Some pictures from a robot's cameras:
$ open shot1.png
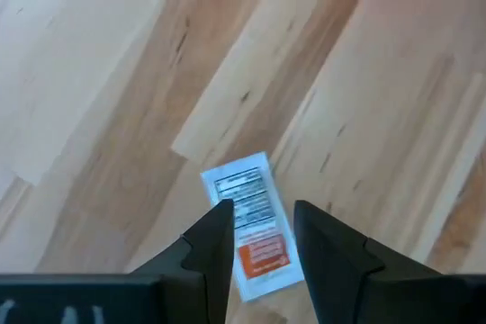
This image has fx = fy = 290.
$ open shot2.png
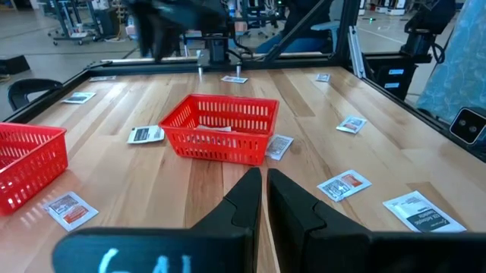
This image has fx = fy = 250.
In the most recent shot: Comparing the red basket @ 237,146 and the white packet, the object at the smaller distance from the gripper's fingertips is the red basket.
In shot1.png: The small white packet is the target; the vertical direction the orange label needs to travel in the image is up.
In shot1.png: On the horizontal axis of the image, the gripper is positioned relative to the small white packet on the right.
